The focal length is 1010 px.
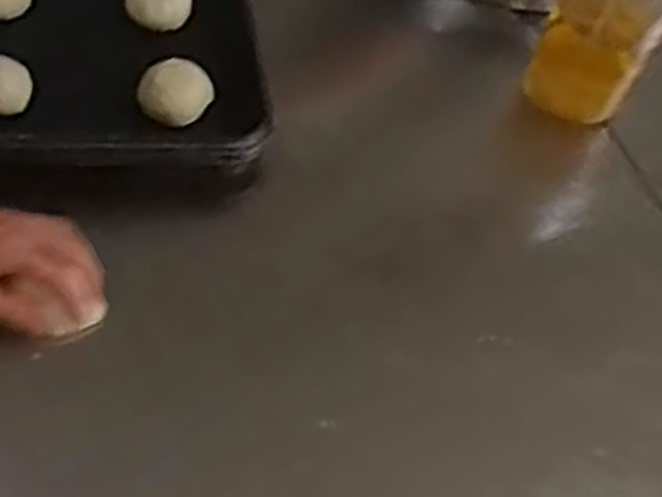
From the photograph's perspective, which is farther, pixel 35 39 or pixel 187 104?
pixel 35 39

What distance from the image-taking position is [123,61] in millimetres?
951

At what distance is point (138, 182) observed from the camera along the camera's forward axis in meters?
0.83

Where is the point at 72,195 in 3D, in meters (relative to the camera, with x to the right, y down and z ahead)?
(-0.219, -0.045, 0.833)

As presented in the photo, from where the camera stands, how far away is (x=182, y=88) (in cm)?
81.5

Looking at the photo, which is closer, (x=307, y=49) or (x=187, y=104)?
(x=187, y=104)

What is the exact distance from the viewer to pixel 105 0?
92.9 cm

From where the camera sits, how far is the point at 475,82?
1141 mm

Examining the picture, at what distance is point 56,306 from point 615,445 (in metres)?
0.42

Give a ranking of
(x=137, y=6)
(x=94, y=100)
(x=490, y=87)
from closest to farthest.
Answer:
1. (x=94, y=100)
2. (x=137, y=6)
3. (x=490, y=87)

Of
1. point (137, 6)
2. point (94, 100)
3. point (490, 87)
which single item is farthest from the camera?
point (490, 87)

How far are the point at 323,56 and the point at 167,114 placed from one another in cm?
41.2

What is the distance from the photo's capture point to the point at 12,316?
27.45 inches

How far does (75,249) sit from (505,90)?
58.9cm

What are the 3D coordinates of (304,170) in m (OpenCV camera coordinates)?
(-0.034, -0.096, 1.246)

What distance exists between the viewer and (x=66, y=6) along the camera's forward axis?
3.065 ft

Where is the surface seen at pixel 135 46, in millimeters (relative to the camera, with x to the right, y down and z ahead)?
(-187, -193, 948)

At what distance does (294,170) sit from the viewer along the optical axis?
1245mm

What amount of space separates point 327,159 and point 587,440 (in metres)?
0.57

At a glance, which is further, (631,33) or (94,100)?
(631,33)

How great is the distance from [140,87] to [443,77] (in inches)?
16.85

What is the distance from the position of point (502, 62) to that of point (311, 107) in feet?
0.77

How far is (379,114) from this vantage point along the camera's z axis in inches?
47.27
